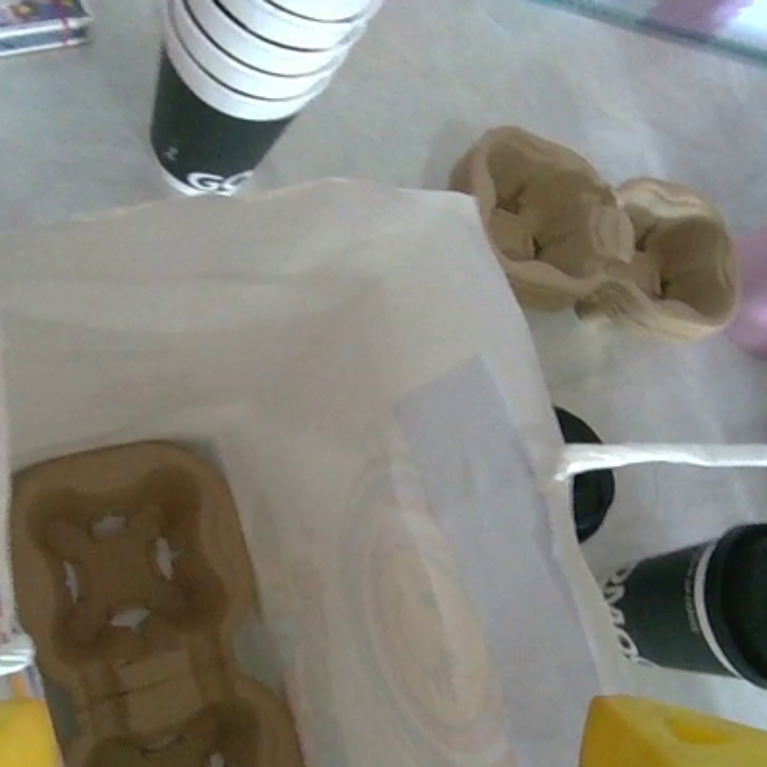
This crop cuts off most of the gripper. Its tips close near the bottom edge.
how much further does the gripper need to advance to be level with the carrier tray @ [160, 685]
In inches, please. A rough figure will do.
8in in the pointing direction.
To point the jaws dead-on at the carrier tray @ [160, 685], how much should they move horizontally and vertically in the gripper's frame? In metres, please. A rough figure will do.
The gripper should go 0.07m to the left and 0.18m down.
